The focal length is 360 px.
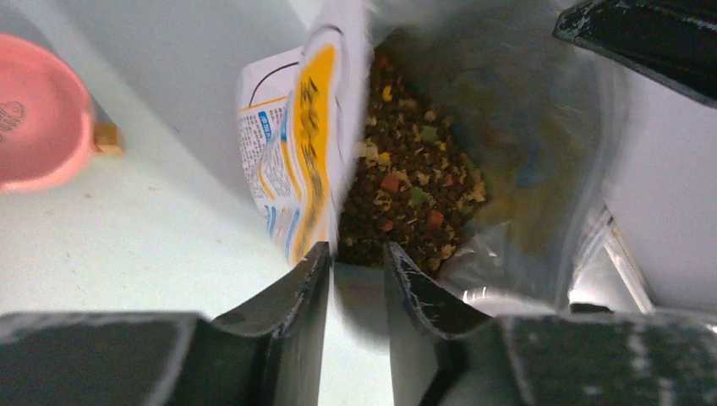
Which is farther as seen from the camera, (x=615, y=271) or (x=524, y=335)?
(x=615, y=271)

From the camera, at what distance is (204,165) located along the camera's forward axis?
0.394 metres

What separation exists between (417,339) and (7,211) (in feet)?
1.341

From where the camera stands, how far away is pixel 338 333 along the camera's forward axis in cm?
44.3

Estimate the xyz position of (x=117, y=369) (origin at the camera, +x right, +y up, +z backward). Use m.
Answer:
(-0.021, -0.014, -0.031)

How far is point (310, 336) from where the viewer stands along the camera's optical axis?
0.310 ft

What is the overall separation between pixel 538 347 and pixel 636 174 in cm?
73.8

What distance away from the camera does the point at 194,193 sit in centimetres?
38.7

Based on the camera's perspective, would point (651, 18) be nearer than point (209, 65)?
Yes

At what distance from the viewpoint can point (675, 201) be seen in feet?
1.946

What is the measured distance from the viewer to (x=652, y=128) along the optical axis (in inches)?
21.62

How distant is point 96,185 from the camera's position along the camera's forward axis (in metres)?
0.350

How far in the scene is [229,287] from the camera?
0.394 meters

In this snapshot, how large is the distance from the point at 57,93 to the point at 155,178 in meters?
0.106

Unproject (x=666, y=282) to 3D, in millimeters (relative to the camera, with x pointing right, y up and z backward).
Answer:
(584, -150, -688)

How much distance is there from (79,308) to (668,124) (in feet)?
2.531

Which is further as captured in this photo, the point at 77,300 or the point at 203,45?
the point at 203,45
